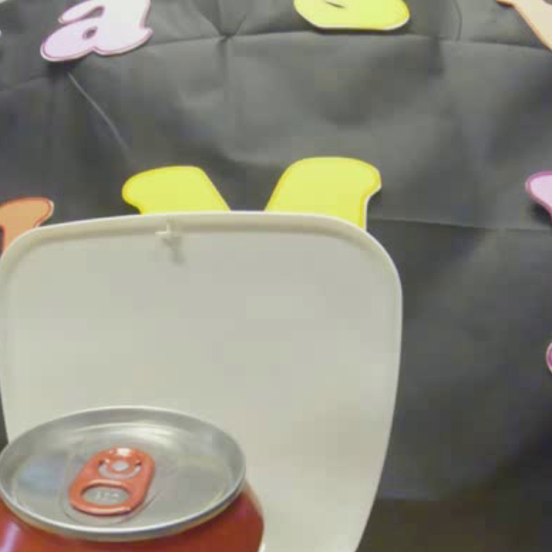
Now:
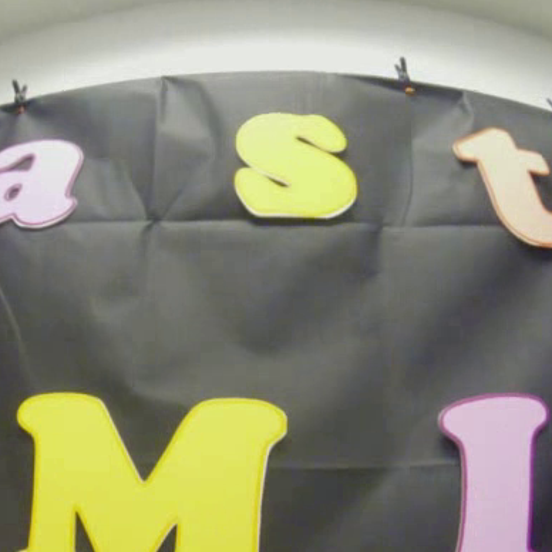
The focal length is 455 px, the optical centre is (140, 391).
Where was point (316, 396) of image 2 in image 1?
[405, 160]
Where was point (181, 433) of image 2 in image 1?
[281, 187]
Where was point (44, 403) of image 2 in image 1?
[148, 178]
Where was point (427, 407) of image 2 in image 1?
[513, 177]
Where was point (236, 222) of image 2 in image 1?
[303, 33]
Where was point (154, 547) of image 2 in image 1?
hidden
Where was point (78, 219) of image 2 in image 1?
[156, 42]
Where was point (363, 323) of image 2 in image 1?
[436, 105]
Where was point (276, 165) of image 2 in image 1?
out of view
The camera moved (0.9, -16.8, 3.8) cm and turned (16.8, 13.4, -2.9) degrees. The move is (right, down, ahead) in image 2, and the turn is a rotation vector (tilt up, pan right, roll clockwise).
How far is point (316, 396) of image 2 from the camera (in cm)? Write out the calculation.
Same point in image 1: (405, 160)
Lens distortion: too large to triangulate
Depth ~ 51.5 cm
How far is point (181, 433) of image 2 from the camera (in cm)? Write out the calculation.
Same point in image 1: (281, 187)
Lens distortion: too large to triangulate
Depth ~ 54.0 cm
